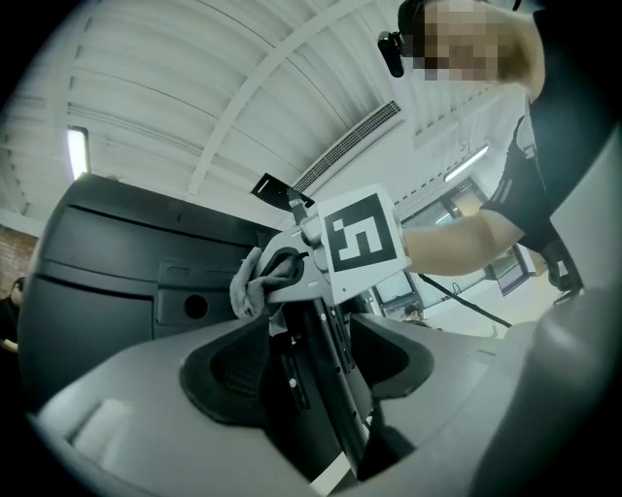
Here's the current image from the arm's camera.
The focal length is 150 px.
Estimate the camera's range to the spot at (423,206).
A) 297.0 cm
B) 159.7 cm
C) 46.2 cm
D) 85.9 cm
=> A) 297.0 cm
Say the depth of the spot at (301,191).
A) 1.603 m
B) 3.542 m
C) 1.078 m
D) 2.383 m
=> A) 1.603 m
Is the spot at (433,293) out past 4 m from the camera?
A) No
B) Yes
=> A) No
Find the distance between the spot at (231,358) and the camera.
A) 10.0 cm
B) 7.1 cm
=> B) 7.1 cm
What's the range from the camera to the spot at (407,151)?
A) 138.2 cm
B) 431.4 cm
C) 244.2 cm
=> A) 138.2 cm
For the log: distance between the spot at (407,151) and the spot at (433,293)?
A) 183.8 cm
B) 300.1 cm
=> B) 300.1 cm
